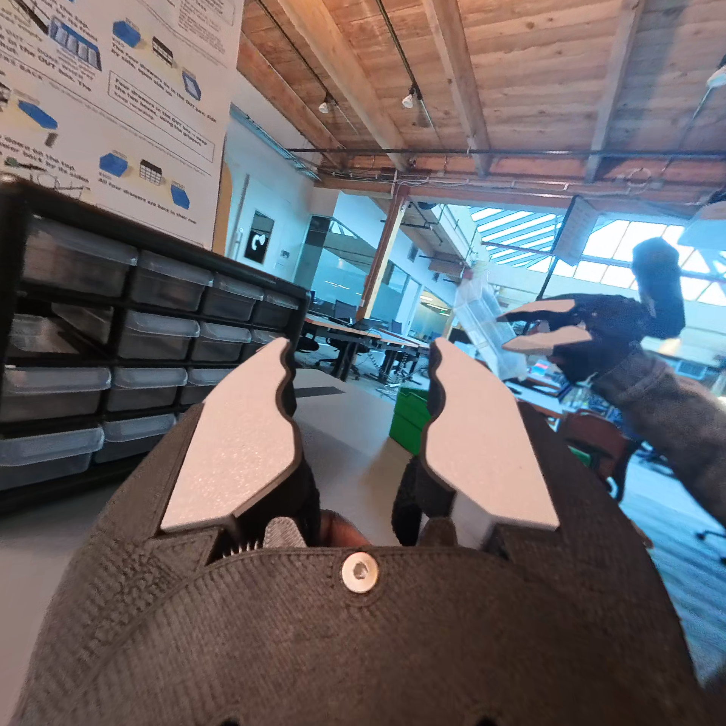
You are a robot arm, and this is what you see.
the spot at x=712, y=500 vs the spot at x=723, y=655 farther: the spot at x=723, y=655
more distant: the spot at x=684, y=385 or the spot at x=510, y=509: the spot at x=684, y=385
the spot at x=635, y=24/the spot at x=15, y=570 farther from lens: the spot at x=635, y=24
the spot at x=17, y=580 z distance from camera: 175 millimeters
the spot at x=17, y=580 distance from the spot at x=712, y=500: 610 millimeters
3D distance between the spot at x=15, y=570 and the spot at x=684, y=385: 620 millimeters
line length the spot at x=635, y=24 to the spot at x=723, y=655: 3600 millimeters
